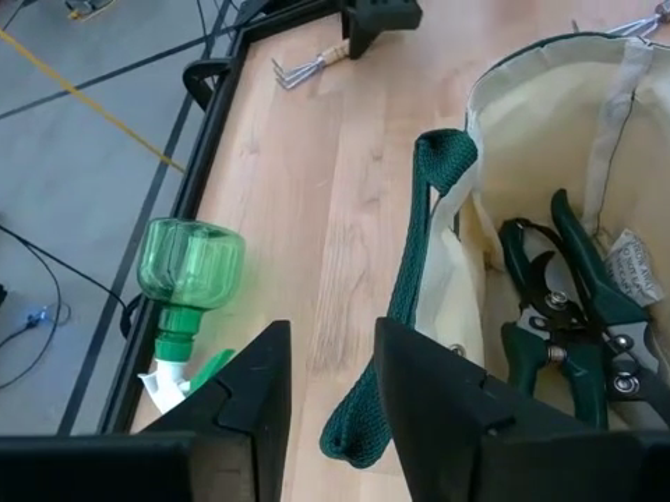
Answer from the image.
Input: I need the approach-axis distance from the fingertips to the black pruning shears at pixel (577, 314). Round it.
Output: 13 cm
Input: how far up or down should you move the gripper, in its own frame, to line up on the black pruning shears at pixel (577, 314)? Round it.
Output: 6 cm down
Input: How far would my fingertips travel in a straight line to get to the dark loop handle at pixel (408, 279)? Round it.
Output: 8 cm
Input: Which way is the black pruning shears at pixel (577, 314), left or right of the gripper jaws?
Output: right
